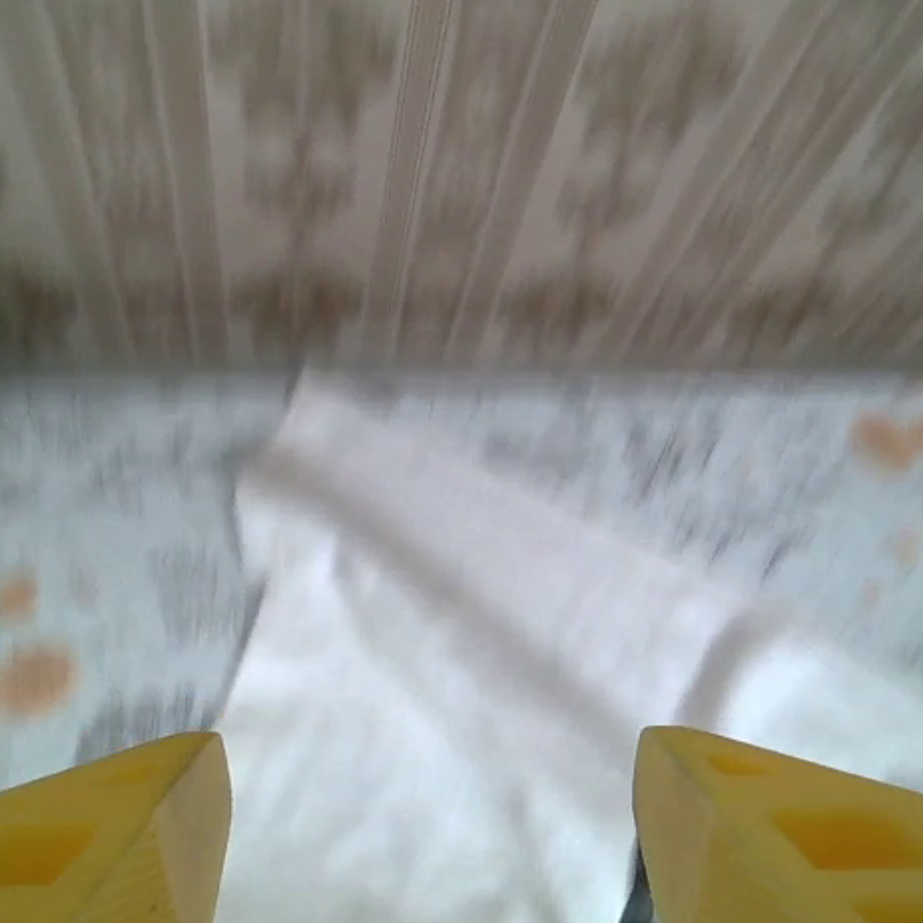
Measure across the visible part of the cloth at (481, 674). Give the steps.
Real size: about 32.2 cm
Endpoints: (239, 668), (909, 685)
Apparent size = sqrt((909 - 239)^2 + (685 - 668)^2) = 670 px
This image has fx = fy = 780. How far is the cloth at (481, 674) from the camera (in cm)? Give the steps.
Depth = focal length * real size / apparent size = 780 * 32.2 / 670 = 37.5 cm
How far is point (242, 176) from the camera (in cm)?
32.7
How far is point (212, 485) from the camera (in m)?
0.37
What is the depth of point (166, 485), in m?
0.37
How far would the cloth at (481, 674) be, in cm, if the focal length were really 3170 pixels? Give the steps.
Depth = focal length * real size / apparent size = 3170 * 32.2 / 670 = 152.3 cm
